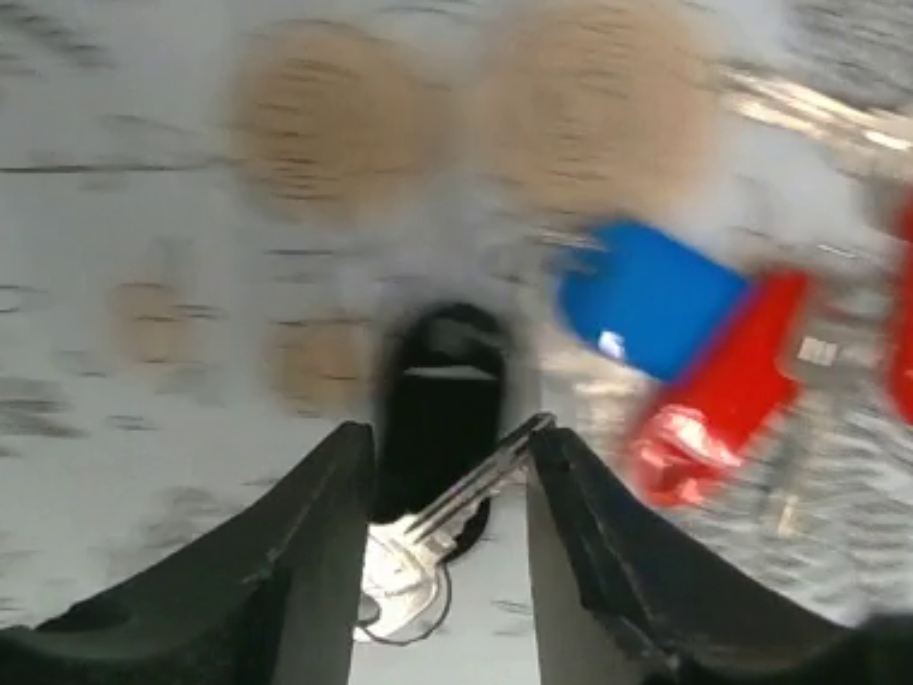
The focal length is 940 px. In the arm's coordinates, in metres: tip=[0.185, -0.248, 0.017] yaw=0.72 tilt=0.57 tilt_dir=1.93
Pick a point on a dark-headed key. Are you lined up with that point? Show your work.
Dark-headed key: pixel (443, 376)
Going straight down, the gripper lands at: (435, 433)
Error right in the picture ≈ 0.002 m
Error up in the picture ≈ 0.009 m
Picture right, in the arm's axes = (cos(yaw), sin(yaw)) = (cos(0.72), sin(0.72)) = (0.752, 0.659)
Picture up, in the arm's axes = (-sin(yaw), cos(yaw)) = (-0.659, 0.752)
Move = error right × picture right + error up × picture up = 0.002 × (0.752, 0.659) + 0.009 × (-0.659, 0.752) = (-0.004, 0.008) m
Goal = tip + move = (0.185, -0.248) + (-0.004, 0.008) = (0.181, -0.240) m
Length of the move = √((-0.004)² + 0.008²) = 0.009 m
Lined up (within 0.02 m)? 0.009 < 0.02, so yes
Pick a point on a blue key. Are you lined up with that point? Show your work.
Blue key: pixel (652, 294)
Going straight down, the gripper lands at: (435, 433)
Error right in the picture ≈ 0.035 m
Error up in the picture ≈ 0.022 m
Picture right, in the arm's axes = (cos(yaw), sin(yaw)) = (cos(0.72), sin(0.72)) = (0.752, 0.659)
Picture up, in the arm's axes = (-sin(yaw), cos(yaw)) = (-0.659, 0.752)
Move = error right × picture right + error up × picture up = 0.035 × (0.752, 0.659) + 0.022 × (-0.659, 0.752) = (0.012, 0.040) m
Goal = tip + move = (0.185, -0.248) + (0.012, 0.040) = (0.197, -0.208) m
Length of the move = √(0.012² + 0.040²) = 0.042 m
Lined up (within 0.02 m)? 0.042 ≥ 0.02, so no
